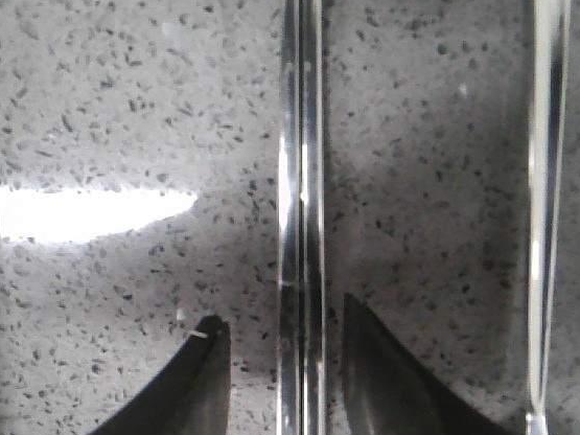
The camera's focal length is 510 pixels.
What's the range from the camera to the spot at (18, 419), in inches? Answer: 5.4 inches
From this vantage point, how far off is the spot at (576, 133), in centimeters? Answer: 12.5 centimeters
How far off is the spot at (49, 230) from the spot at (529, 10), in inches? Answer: 4.9 inches
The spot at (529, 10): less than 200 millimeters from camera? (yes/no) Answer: yes
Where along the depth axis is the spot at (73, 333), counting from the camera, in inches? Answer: 5.2 inches
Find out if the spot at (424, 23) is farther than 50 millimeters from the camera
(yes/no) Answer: yes
